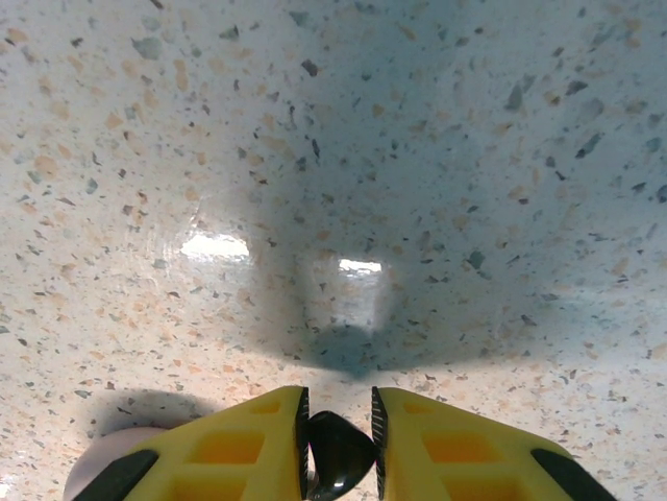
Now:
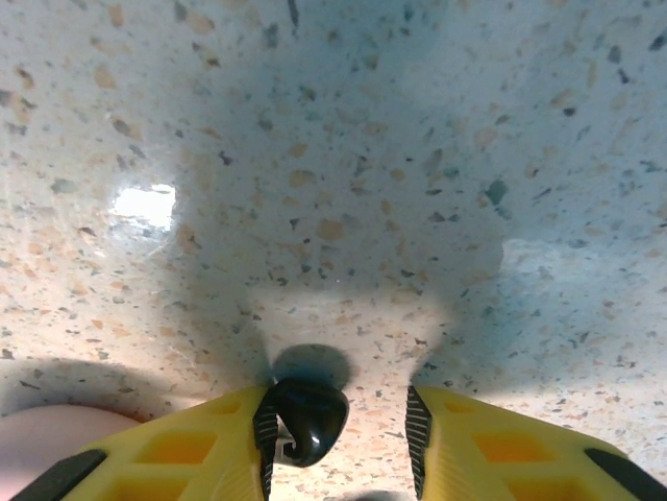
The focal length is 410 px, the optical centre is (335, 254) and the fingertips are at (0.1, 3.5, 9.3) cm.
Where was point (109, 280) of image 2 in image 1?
[187, 329]
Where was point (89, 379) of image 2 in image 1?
[167, 406]
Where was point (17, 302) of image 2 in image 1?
[121, 346]
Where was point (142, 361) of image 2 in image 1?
[208, 393]
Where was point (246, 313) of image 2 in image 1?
[288, 354]
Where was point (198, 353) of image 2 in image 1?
[252, 386]
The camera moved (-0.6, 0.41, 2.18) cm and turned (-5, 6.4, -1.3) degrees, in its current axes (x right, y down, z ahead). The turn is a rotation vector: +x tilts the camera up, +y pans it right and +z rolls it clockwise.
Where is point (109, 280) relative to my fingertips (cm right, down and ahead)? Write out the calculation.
In image 1: (187, 329)
Lens distortion: small
Without the rotation = (187, 329) rotated by (5, -6.4, 1.3) degrees = (134, 291)
Shift in x = 134 − 109 = 25 px
Pixels from centre = 134 − 335 = -201 px
Depth = (focal length × move right − pixels from centre × move ahead) ÷ shift = (410 × (-0.6) − (-201) × 2.18) ÷ 25 = (-246 − (-438.18)) ÷ 25 = 192.18 ÷ 25 = 7.7 cm
Right of the camera = (x − centre x) × depth ÷ focal length = (109 − 335) × 7.7 ÷ 410 = -4.2 cm
Down from the camera = (y − centre y) × depth ÷ focal length = (280 − 254) × 7.7 ÷ 410 = 0.5 cm
From the fingertips = (right, down, depth) − fingertips = (-4.2, 0.5, 7.7) − (0.1, 3.5, 9.3) = (-4.3, -3.0, -1.6) cm
Would closing now pinch that exact spot? no
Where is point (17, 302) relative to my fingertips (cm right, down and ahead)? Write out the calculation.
In image 1: (121, 346)
Lens distortion: small
Without the rotation = (121, 346) rotated by (5, -6.4, 1.3) degrees = (61, 308)
Shift in x = 61 − 17 = 44 px
Pixels from centre = 61 − 335 = -274 px
Depth = (focal length × move right − pixels from centre × move ahead) ÷ shift = (410 × (-0.6) − (-274) × 2.18) ÷ 44 = (-246 − (-597.32)) ÷ 44 = 351.32 ÷ 44 = 8.0 cm
Right of the camera = (x − centre x) × depth ÷ focal length = (17 − 335) × 8.0 ÷ 410 = -6.2 cm
Down from the camera = (y − centre y) × depth ÷ focal length = (302 − 254) × 8.0 ÷ 410 = 0.9 cm
From the fingertips = (right, down, depth) − fingertips = (-6.2, 0.9, 8.0) − (0.1, 3.5, 9.3) = (-6.3, -2.6, -1.3) cm
Would closing now pinch that exact spot? no
